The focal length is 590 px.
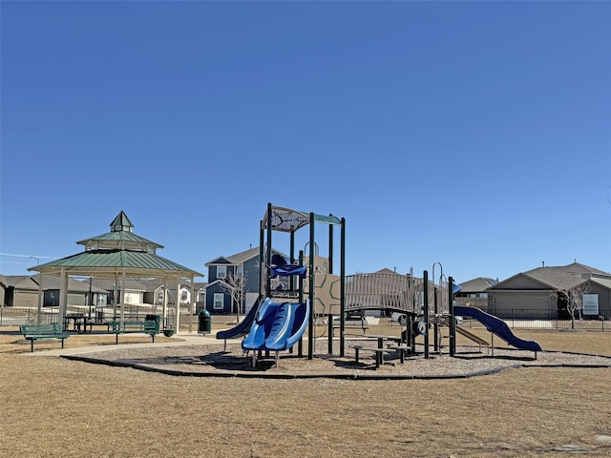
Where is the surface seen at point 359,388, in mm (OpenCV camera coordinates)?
(933, 2765, 10273)

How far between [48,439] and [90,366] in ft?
23.2

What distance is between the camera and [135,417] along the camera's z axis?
7.58m

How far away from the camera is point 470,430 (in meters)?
7.04

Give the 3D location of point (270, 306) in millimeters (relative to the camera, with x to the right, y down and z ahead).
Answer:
(-877, 1958, 14953)

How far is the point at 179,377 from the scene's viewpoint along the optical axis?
456 inches

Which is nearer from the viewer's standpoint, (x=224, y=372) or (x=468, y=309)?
(x=224, y=372)

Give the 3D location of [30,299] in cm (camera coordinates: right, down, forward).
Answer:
(-2884, 735, 6222)

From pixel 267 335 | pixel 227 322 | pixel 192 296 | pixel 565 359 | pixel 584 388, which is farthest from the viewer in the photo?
pixel 227 322

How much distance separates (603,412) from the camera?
8273 millimetres

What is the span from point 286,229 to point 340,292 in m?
2.75

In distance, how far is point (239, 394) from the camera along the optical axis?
9516 mm

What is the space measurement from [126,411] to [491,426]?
4.71 m

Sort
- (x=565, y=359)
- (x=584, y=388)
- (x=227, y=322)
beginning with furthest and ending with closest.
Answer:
(x=227, y=322) > (x=565, y=359) > (x=584, y=388)

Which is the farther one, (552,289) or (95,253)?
(552,289)

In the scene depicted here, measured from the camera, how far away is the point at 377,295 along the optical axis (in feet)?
52.9

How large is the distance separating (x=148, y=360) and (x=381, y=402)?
752 cm

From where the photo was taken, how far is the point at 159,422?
7.31 m

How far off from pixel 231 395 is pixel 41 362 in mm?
6710

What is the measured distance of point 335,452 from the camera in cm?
602

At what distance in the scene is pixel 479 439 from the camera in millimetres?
6617

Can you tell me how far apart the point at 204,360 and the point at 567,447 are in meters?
10.2
